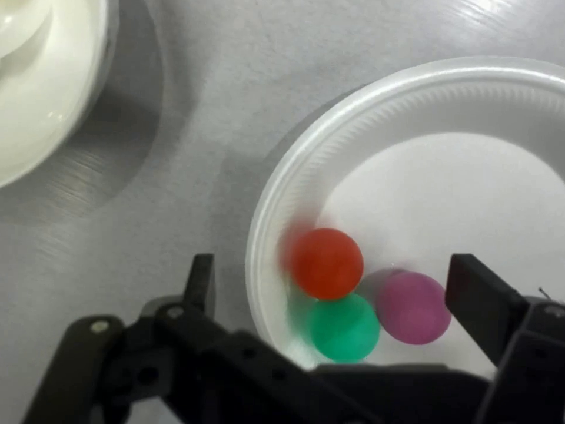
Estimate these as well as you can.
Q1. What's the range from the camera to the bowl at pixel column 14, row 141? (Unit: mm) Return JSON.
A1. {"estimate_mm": 232}

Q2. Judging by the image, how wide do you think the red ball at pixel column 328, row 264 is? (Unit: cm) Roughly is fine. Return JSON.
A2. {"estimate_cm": 4}

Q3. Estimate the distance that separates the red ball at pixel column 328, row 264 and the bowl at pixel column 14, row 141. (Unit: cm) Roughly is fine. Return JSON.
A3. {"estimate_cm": 18}

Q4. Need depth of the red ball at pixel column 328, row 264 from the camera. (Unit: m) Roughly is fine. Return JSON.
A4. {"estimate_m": 0.22}

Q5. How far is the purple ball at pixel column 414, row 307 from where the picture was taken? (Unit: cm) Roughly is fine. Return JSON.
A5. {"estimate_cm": 23}

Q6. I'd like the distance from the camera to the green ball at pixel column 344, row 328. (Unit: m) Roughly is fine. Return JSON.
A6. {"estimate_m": 0.23}

